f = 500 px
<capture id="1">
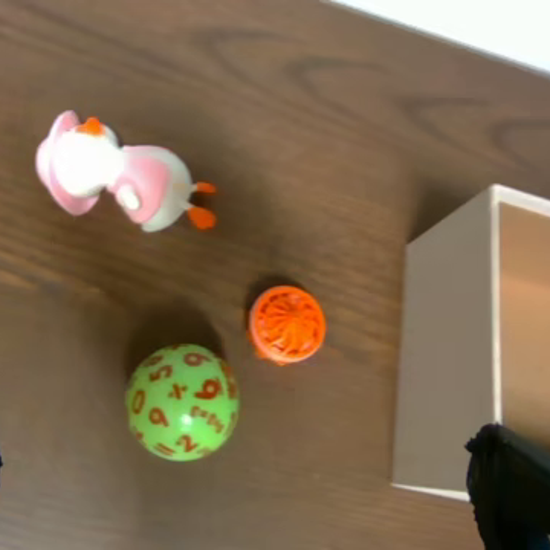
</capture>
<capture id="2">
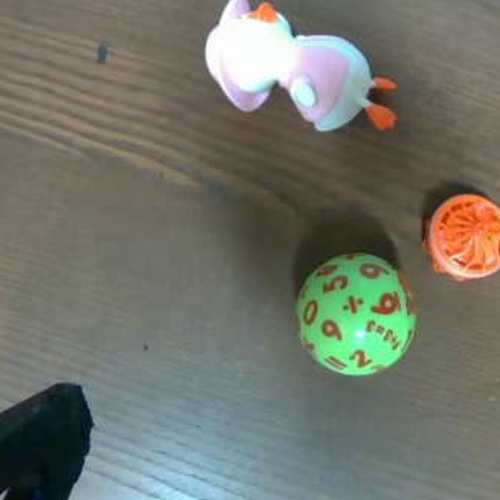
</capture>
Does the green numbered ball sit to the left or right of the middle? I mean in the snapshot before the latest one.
left

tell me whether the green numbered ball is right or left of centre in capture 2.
right

